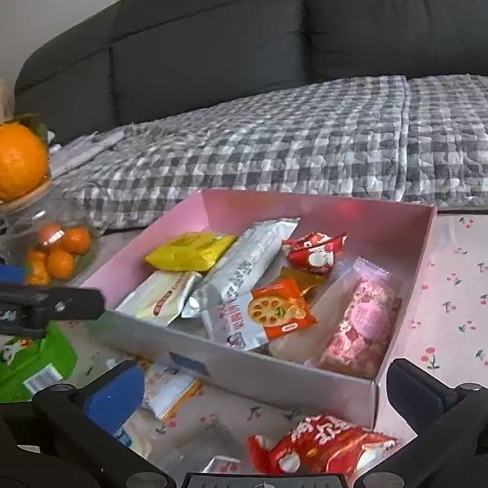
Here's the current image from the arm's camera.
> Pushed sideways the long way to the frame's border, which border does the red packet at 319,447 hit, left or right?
Left.
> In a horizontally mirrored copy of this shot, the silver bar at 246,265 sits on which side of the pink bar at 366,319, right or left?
Right.
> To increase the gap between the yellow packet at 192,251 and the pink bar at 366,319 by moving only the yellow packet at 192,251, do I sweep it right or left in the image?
Left.
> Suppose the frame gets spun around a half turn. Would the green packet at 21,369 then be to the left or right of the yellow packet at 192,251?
Right.
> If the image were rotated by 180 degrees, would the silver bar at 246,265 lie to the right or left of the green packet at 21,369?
Left.
